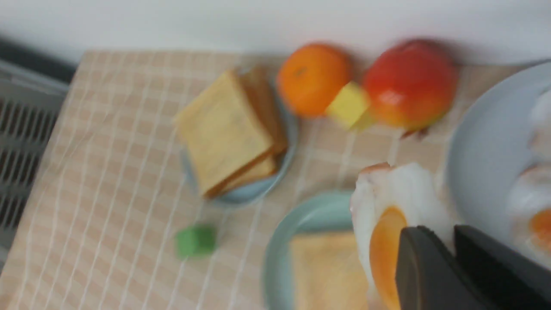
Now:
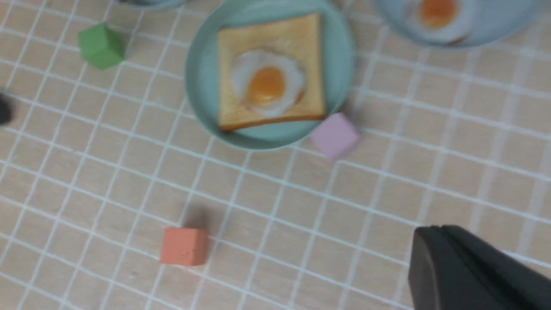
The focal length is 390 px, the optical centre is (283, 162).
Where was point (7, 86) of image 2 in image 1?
[133, 268]
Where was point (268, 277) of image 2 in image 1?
out of view
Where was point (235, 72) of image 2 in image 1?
[306, 293]
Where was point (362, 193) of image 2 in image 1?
out of view
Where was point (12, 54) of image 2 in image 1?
[136, 237]
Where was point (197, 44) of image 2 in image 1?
[272, 250]
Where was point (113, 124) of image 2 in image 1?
out of view
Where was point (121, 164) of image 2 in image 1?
out of view
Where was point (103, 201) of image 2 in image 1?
out of view
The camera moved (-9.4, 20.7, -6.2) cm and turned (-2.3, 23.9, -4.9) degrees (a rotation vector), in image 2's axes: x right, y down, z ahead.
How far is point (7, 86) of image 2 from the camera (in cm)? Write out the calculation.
Match in image 1: (133, 268)
Lens distortion: small
With the camera's turn undone = (133, 268) rotated by (2.3, -23.9, 4.9) degrees = (-115, 257)
Disparity in y = 257 - 86 = 171 px
Pixels from centre = 257 - 162 = 95 px
Depth = (focal length * move down - pixels from centre * move ahead) / disparity = (390 * 20.7 - 95 * (-6.2)) / 171 = (8073 - (-589)) / 171 = 8662 / 171 = 50.7 cm
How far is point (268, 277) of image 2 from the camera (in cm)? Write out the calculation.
Match in image 1: out of view, so can't triangulate
Depth by eye ≈ 40.4 cm
